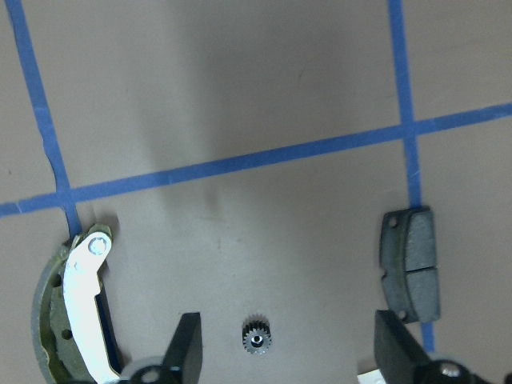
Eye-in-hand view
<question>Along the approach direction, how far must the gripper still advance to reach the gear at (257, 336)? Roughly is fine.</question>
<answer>Looking down the gripper's axis, the fingertips are behind the gear at (257, 336) by 11 cm.</answer>
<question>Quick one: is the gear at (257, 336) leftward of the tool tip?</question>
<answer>Yes.</answer>
